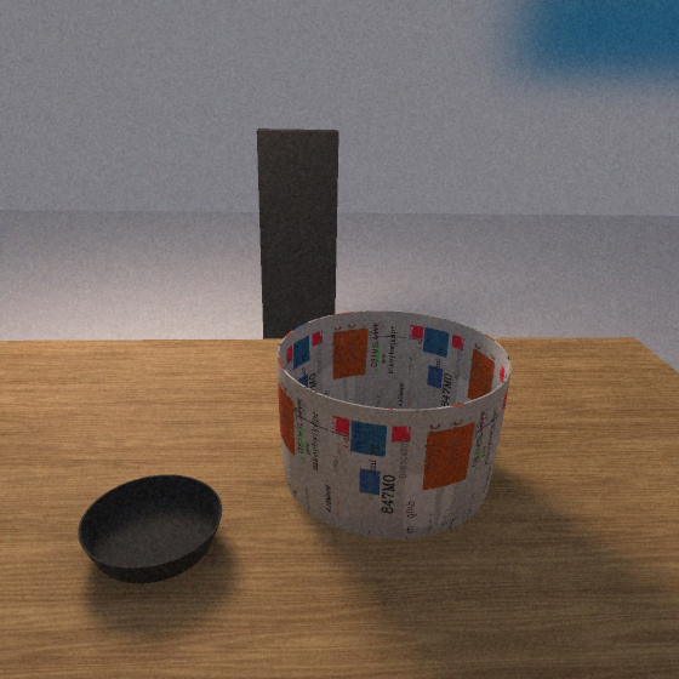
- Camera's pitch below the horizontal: 24°
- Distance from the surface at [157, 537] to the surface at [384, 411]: 164 millimetres
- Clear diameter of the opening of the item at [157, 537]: 82 millimetres
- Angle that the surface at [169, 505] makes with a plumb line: 90°
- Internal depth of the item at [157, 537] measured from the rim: 14 millimetres
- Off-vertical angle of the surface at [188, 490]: 20°
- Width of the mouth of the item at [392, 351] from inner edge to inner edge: 155 millimetres
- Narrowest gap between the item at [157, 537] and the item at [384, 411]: 50 millimetres
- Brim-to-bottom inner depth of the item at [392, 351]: 93 millimetres
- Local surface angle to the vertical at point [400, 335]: 0°
